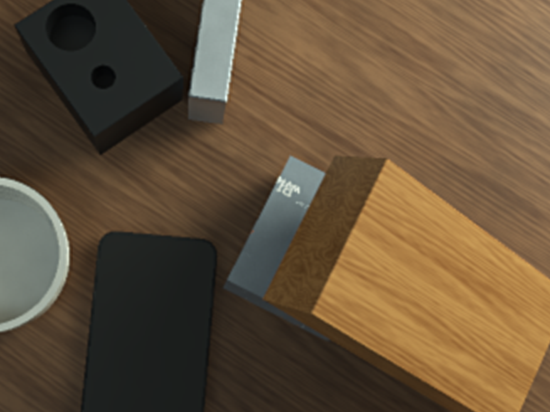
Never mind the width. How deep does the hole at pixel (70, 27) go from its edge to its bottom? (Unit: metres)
0.020m
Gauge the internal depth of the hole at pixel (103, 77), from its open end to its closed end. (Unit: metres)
0.019m
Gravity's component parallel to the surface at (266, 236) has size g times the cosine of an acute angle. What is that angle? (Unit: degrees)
90 deg
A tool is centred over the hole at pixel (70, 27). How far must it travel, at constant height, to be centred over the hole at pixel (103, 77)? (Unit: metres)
0.036m
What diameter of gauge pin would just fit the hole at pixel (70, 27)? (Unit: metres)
0.030m
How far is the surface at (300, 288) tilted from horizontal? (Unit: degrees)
60 deg
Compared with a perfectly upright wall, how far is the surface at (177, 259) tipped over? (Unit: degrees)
90 deg
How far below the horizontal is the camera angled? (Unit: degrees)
79 deg
